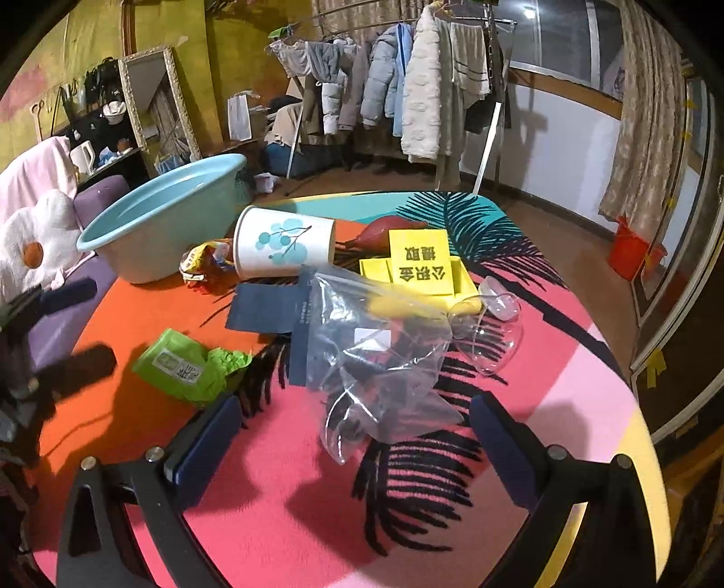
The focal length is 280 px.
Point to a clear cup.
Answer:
(487, 326)

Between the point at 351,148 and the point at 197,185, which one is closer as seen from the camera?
the point at 197,185

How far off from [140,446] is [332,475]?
0.149m

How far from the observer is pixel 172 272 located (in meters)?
0.284

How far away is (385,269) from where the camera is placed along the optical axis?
25.0cm

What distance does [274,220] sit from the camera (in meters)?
0.228

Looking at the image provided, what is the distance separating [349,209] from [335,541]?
0.376 m

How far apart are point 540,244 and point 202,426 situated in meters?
1.646

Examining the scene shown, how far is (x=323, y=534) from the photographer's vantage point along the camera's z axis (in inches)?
4.52

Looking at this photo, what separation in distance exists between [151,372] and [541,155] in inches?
84.99

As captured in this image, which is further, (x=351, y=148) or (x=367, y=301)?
(x=351, y=148)

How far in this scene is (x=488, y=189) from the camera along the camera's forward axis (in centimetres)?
170.2

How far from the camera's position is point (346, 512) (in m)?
0.124

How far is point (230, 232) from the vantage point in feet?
1.111

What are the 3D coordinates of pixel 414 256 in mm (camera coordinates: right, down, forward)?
(46, -45, 214)

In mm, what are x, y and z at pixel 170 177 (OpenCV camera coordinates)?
(-330, -241, 366)

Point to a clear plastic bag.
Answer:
(375,357)

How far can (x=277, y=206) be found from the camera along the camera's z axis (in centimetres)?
40.3

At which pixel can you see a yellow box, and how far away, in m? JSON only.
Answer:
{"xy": [418, 267], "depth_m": 0.214}

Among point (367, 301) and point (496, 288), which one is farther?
point (496, 288)
